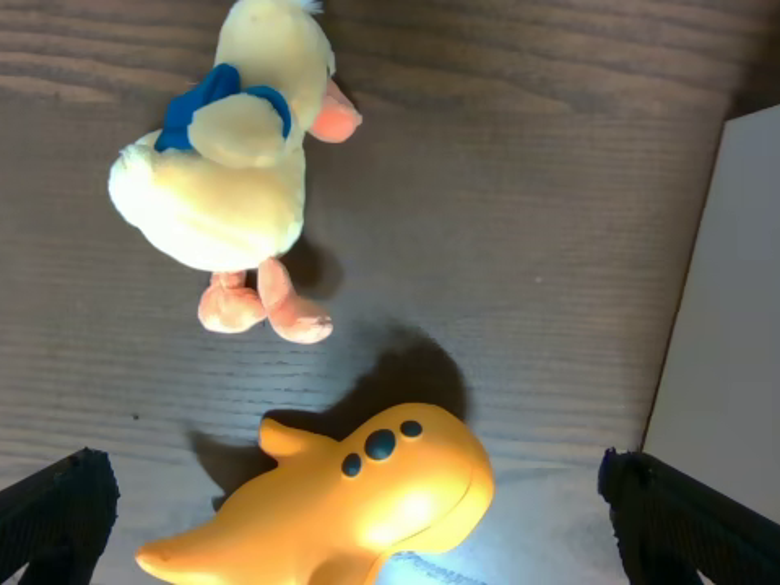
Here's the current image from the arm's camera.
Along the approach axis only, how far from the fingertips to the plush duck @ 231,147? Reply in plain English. Estimated 112 mm.
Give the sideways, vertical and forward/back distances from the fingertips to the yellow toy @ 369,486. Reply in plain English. It needs 6 mm right, 91 mm down and 86 mm forward.
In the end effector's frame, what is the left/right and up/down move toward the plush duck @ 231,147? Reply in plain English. The sideways and vertical offset from the gripper's axis to the plush duck @ 231,147 is 42 mm left and 38 mm up.
